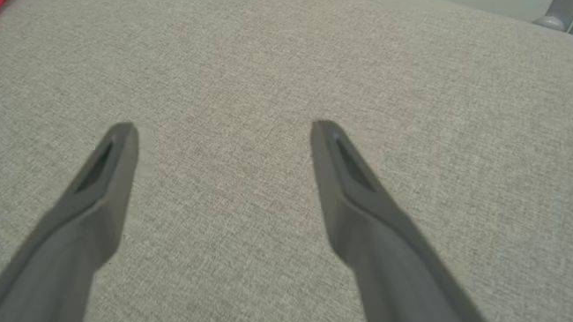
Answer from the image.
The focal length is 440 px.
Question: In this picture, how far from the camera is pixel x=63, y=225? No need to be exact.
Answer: Pixel x=63, y=225 sits about 7 centimeters away.

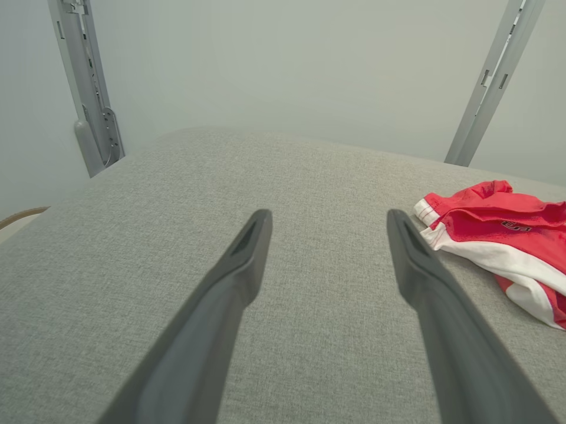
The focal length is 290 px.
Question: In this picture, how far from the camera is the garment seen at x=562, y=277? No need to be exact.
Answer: The garment seen at x=562, y=277 sits about 20 centimeters away.

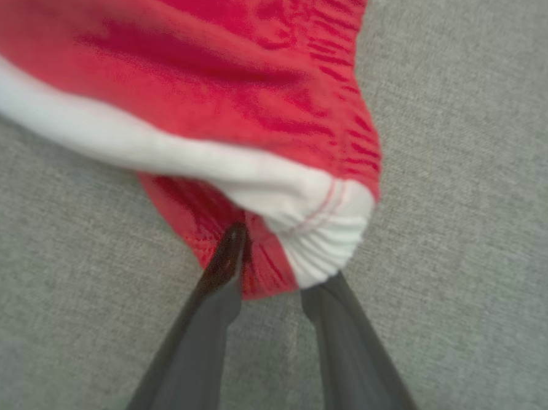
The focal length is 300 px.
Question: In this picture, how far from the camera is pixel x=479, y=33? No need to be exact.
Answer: Pixel x=479, y=33 sits about 12 centimeters away.

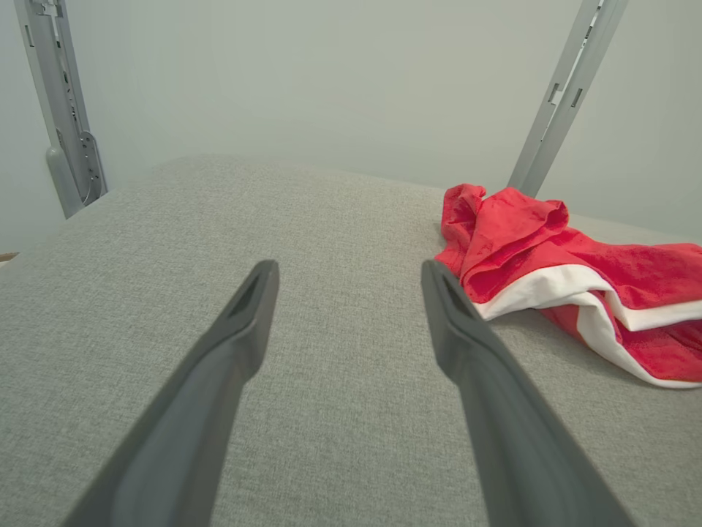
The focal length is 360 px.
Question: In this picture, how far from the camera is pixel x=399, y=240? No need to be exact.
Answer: Pixel x=399, y=240 sits about 35 centimeters away.

